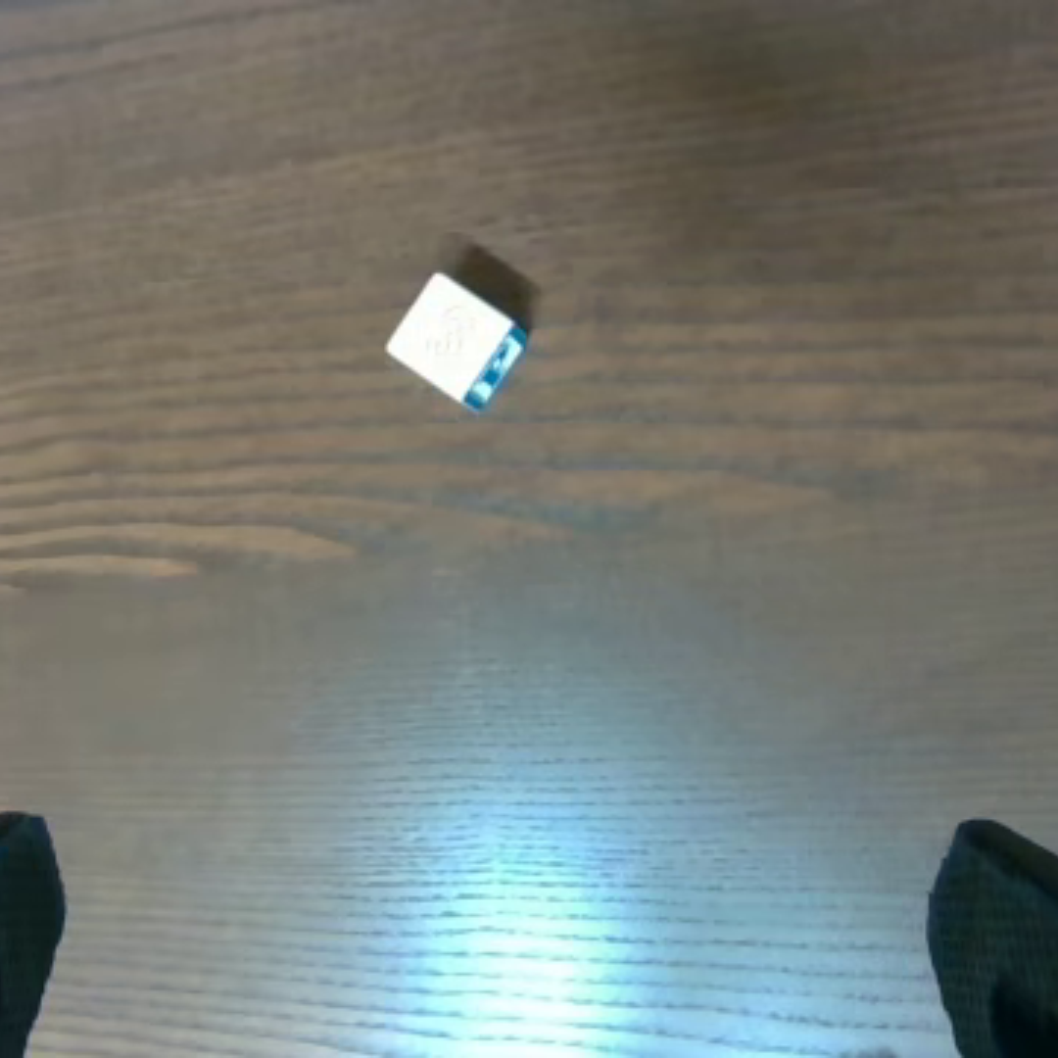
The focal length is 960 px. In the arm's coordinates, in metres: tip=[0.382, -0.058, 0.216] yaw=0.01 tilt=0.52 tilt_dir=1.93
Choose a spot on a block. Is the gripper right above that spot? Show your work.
Block: pixel (456, 342)
Where the gripper would land: (614, 654)
Offset right in the picture ≈ -0.047 m
Offset up in the picture ≈ 0.098 m
Picture right, in the arm's axes = (cos(yaw), sin(yaw)) = (cos(0.01), sin(0.01)) = (1.000, 0.010)
Picture up, in the arm's axes = (-sin(yaw), cos(yaw)) = (-0.010, 1.000)
Move = offset right · picture right + offset up · picture up = -0.047 · (1.000, 0.010) + 0.098 · (-0.010, 1.000) = (-0.048, 0.098) m
New position = tip + move = (0.382, -0.058) + (-0.048, 0.098) = (0.334, 0.040) m
Distance to move = √((-0.048)² + 0.098²) = 0.109 m
Lined up (within 0.02 m)? 0.109 ≥ 0.02, so no
